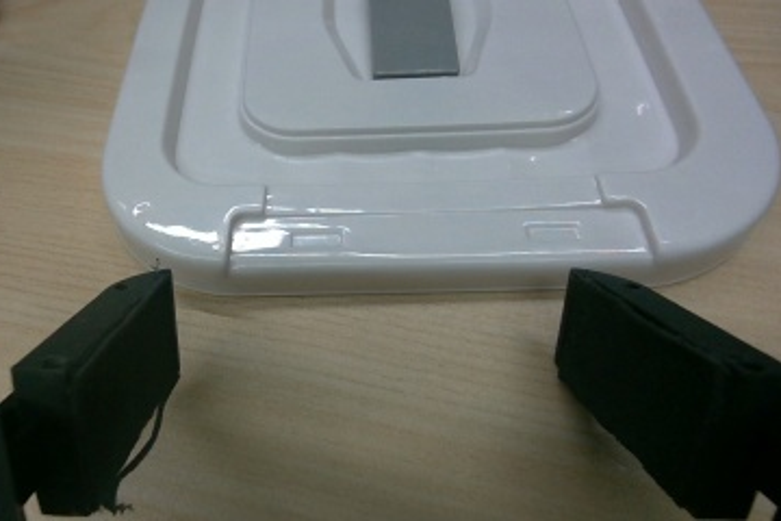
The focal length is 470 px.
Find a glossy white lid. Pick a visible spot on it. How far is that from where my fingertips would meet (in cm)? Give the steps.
Where the fingertips would meet: pixel (361, 296), depth ≈ 11.2 cm
Glossy white lid: pixel (306, 179), depth ≈ 12.3 cm
Ahead = object depth − fingertip depth = 12.3 − 11.2 = 1.1 cm
Right of the fingertips ≈ -1.3 cm
Down from the fingertips ≈ -3.0 cm
Total distance = √(ahead² + right² + down²) = √(1.1² + (-1.3)² + (-3.0)²) = 3.4 cm
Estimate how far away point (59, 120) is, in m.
0.150
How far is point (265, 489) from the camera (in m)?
0.093
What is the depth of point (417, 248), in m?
0.105
